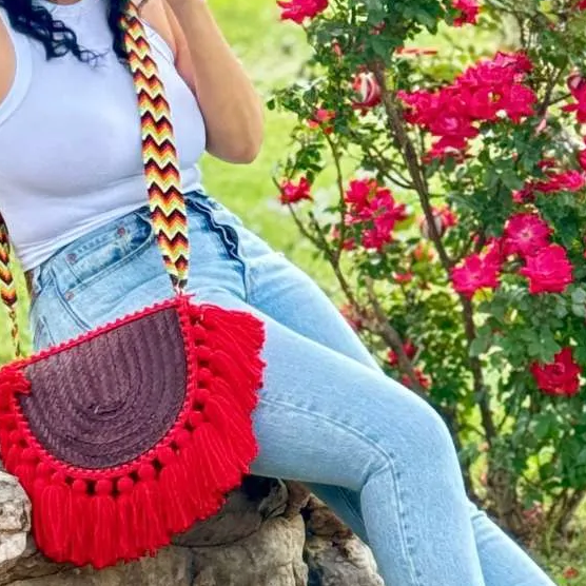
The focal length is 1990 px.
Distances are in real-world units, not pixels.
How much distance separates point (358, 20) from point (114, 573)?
1.44m

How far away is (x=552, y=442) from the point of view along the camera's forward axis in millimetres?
4430

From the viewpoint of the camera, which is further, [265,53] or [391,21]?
[265,53]

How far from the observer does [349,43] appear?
4303 millimetres

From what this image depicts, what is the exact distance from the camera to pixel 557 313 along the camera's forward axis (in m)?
4.16

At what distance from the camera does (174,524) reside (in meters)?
3.24

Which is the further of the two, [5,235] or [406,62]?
[406,62]

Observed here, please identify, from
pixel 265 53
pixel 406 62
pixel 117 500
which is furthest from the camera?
pixel 265 53

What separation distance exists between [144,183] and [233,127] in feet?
0.72

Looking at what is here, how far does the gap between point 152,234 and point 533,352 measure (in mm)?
1004

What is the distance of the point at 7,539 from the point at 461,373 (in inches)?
66.8

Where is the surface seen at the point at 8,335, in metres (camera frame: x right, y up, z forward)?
(-0.90, -0.14, 6.36)

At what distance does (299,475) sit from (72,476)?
40 cm

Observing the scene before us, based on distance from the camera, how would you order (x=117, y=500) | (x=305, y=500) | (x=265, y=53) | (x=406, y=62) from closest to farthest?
(x=117, y=500) < (x=305, y=500) < (x=406, y=62) < (x=265, y=53)

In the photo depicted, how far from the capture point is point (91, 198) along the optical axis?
3546mm

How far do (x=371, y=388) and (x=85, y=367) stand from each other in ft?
1.58

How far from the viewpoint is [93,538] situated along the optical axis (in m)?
3.24

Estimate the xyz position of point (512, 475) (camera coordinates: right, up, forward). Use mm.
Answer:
(506, -421, 4567)

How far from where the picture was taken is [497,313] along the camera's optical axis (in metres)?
4.20

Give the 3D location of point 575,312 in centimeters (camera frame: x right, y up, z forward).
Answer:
(59, -4, 416)

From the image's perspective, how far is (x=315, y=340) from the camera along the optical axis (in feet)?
11.9

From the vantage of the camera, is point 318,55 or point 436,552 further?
point 318,55

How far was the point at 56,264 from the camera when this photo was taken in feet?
11.7
